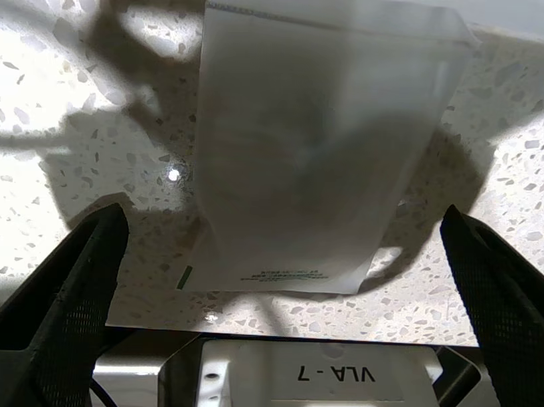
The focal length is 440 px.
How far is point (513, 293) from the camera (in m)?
0.10
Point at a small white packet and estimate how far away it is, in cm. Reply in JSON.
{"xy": [331, 72], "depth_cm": 10.9}
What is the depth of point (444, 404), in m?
0.39
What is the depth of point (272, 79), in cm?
10.9
